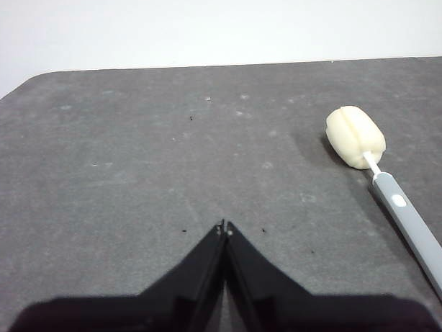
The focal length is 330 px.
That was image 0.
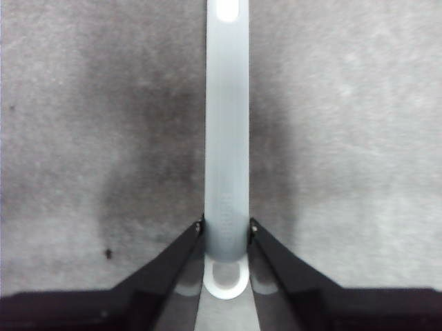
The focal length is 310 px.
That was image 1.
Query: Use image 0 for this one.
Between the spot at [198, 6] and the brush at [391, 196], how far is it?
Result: 20.9 inches.
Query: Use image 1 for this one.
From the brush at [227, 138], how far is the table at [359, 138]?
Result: 3.9 inches.
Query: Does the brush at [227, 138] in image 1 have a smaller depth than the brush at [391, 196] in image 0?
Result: Yes.
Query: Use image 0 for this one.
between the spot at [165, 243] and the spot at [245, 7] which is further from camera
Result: The spot at [245, 7].
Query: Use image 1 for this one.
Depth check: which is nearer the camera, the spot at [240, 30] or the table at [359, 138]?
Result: The spot at [240, 30].
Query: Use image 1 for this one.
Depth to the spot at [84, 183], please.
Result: 5.7 inches.
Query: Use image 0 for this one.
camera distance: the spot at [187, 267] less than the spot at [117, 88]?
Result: Yes.
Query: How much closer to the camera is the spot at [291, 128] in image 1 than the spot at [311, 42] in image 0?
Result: 20.9 inches.
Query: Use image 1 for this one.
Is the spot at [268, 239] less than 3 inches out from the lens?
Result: No.
